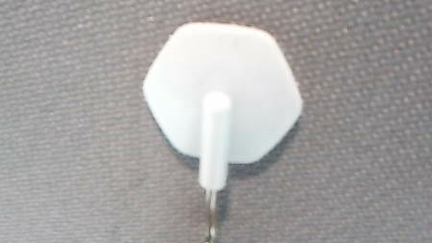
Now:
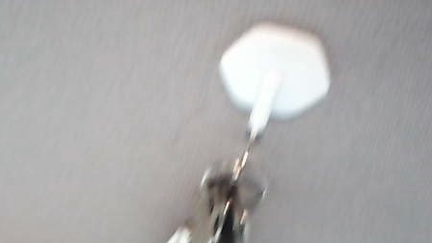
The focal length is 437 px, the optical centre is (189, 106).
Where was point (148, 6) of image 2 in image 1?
[37, 21]
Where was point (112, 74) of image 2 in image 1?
[11, 136]
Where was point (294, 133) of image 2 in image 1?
[272, 191]
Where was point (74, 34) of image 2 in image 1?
out of view
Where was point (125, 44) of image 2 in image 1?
[19, 86]
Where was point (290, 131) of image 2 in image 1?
[266, 189]
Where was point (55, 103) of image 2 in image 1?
out of view
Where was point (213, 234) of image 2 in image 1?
out of view
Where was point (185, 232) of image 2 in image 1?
out of view
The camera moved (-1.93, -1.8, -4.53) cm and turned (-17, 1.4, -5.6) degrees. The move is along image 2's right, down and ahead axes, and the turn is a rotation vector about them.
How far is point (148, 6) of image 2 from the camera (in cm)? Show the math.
Match in image 1: (37, 21)
Lens distortion: small
Corrected for the turn = (37, 21) rotated by (17, -1.4, 5.6) degrees = (23, -146)
Disparity in y = -146 - 6 = -152 px
Pixels from centre = -146 - 106 = -252 px
Depth = (focal length * move down - pixels from centre * move ahead) / disparity = (437 * (-1.8) - (-252) * (-4.53)) / (-152) = (-786.6 - 1141.56) / (-152) = -1928.16 / (-152) = 12.7 cm
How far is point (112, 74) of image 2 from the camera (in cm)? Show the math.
Match in image 1: (11, 136)
Lens distortion: small
Corrected for the turn = (11, 136) rotated by (17, -1.4, 5.6) degrees = (-3, -15)
Disparity in x = -3 - 112 = -115 px
Pixels from centre = -3 - 189 = -192 px
Depth = (focal length * move right - pixels from centre * move ahead) / disparity = (437 * (-1.93) - (-192) * (-4.53)) / (-115) = (-843.41 - 869.76) / (-115) = -1713.17 / (-115) = 14.9 cm
